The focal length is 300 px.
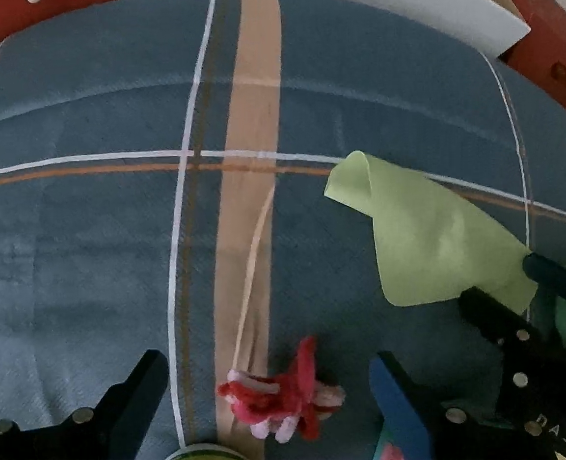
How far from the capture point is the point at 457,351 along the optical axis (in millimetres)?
149

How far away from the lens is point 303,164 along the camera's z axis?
0.493ft

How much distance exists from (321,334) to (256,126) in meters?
0.109

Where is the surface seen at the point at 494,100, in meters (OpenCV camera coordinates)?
(0.173, -0.114, 0.188)

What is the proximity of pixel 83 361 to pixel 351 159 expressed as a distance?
169 mm

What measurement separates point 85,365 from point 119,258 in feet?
0.193

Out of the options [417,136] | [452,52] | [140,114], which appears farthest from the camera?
[452,52]

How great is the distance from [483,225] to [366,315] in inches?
3.60

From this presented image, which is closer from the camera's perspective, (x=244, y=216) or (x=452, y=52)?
(x=244, y=216)

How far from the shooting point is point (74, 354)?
0.384ft

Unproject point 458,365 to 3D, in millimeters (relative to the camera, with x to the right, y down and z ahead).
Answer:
(109, 78, 148)

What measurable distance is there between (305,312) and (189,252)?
2.42 inches

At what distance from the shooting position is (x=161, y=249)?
13.3cm

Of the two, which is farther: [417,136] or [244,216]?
[417,136]

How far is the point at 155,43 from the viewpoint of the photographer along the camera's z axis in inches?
5.98

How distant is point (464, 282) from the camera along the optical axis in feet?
0.485

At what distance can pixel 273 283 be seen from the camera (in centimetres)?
13.9

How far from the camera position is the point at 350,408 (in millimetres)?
136

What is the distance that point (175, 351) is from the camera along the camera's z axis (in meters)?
0.127

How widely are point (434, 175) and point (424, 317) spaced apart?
0.082 metres

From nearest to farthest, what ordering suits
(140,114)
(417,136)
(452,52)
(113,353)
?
(113,353) < (140,114) < (417,136) < (452,52)

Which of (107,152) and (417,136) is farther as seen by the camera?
(417,136)

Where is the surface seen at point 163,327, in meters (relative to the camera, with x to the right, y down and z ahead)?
(-0.056, 0.045, 0.128)
